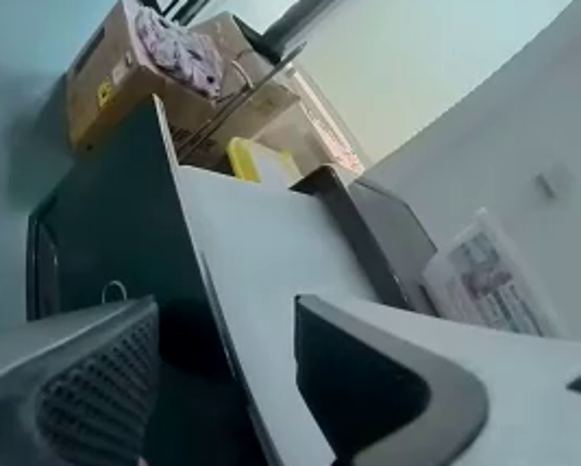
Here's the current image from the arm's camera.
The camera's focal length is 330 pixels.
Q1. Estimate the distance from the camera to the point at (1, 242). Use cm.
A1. roughly 69 centimetres

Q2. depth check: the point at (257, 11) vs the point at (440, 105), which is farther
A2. the point at (257, 11)

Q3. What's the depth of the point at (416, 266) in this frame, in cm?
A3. roughly 36 centimetres

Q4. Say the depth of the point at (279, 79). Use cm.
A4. roughly 123 centimetres

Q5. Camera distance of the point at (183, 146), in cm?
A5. roughly 101 centimetres

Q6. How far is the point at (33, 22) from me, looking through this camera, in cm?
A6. roughly 103 centimetres

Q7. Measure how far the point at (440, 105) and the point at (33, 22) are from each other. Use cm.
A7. roughly 191 centimetres

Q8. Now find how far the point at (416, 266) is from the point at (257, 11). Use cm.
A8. roughly 186 centimetres

